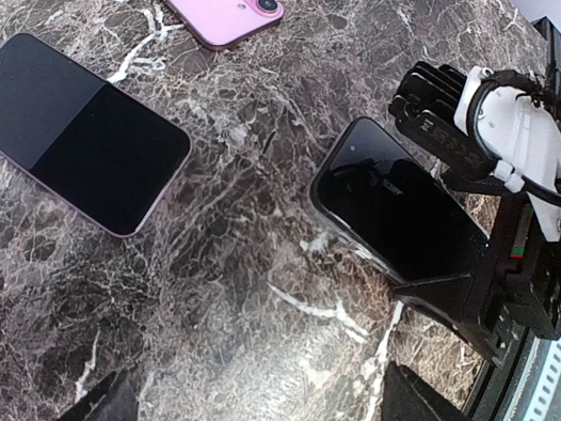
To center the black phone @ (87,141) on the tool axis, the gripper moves 9.4 cm to the left and 3.9 cm up.
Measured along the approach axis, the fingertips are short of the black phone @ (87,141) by 12.1 cm.
